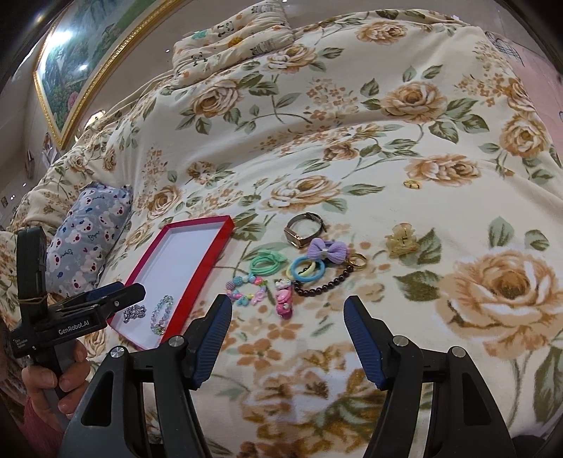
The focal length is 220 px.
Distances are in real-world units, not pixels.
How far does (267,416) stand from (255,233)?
29.6 cm

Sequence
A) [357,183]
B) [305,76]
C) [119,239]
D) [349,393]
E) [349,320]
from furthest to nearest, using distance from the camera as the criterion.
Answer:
[119,239]
[305,76]
[357,183]
[349,393]
[349,320]

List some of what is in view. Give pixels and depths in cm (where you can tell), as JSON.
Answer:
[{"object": "pink clip", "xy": [283, 299], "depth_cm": 24.4}, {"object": "blue bear-print pillow", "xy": [88, 233]}, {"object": "framed painting", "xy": [88, 63]}]

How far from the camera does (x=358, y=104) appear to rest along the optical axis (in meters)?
0.48

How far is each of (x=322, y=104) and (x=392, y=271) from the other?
0.50m

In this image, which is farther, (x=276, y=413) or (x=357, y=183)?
(x=357, y=183)

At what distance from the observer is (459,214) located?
228 millimetres

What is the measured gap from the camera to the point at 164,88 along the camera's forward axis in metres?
0.55

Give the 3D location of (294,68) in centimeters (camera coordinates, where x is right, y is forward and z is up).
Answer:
(2.5, 47.4, 49.5)

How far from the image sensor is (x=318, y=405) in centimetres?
14.4

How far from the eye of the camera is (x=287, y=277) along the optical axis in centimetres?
27.8

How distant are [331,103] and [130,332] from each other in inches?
28.45

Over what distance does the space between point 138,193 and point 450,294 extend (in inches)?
38.95

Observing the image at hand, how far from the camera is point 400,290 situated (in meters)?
0.20

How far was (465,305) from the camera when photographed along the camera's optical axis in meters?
0.15

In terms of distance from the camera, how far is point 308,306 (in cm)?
23.7

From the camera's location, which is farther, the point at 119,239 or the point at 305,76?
the point at 119,239

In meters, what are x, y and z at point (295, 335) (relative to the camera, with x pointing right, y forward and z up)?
(0.010, 0.211, -0.097)
